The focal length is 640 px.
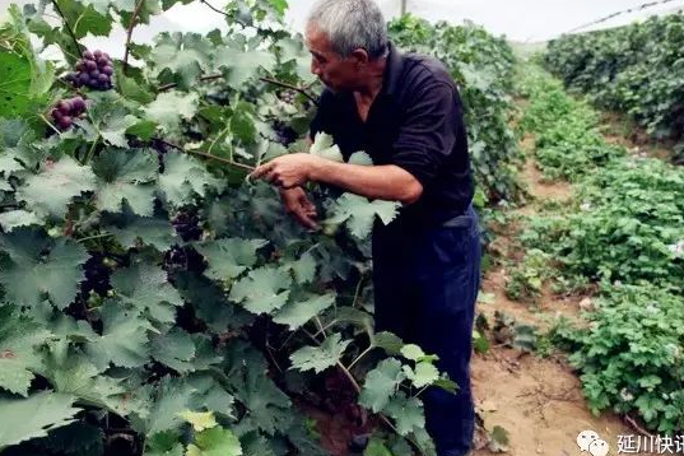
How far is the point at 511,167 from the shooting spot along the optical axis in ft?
23.3

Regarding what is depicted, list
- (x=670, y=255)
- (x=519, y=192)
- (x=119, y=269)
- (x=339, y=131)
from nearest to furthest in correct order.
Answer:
1. (x=119, y=269)
2. (x=339, y=131)
3. (x=670, y=255)
4. (x=519, y=192)

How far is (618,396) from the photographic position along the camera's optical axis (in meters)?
3.31

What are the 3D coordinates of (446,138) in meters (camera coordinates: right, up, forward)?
(0.36, 0.31, 2.19)

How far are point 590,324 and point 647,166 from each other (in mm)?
3018

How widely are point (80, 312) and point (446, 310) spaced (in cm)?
143

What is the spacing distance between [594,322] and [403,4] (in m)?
4.82

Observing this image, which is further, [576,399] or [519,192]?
[519,192]

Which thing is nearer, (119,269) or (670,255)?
(119,269)

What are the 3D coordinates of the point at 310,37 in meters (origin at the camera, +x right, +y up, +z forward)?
(-0.11, 0.65, 2.15)

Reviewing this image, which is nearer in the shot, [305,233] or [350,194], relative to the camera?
[350,194]

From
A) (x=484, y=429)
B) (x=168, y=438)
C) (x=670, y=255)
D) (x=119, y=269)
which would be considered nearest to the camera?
(x=168, y=438)

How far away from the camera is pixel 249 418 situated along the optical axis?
2.02m

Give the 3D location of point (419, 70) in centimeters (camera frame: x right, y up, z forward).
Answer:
(28, 56, 226)

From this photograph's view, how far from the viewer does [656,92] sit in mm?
7924

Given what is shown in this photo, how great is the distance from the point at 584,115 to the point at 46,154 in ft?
32.4

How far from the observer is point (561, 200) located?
21.1ft

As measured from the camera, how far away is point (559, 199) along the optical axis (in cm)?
651

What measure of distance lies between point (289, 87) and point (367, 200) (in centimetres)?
86

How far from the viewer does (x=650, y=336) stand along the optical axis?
3461mm

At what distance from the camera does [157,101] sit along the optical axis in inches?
81.1

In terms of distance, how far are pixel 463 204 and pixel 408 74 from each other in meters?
0.58

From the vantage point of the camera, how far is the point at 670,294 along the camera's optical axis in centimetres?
392
